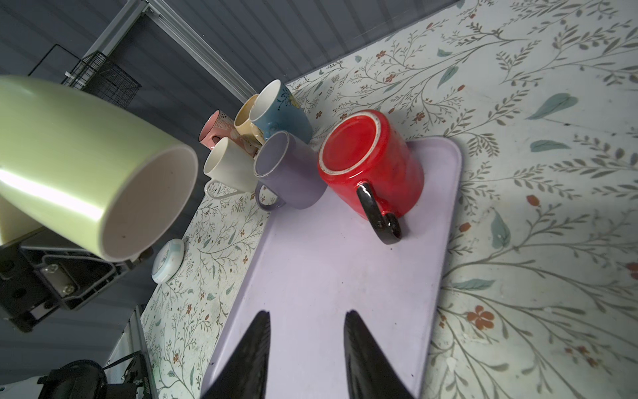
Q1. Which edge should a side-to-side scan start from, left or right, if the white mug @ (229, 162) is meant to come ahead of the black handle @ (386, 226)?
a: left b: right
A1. a: left

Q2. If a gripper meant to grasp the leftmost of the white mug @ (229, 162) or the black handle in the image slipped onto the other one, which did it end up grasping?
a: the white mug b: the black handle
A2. b: the black handle

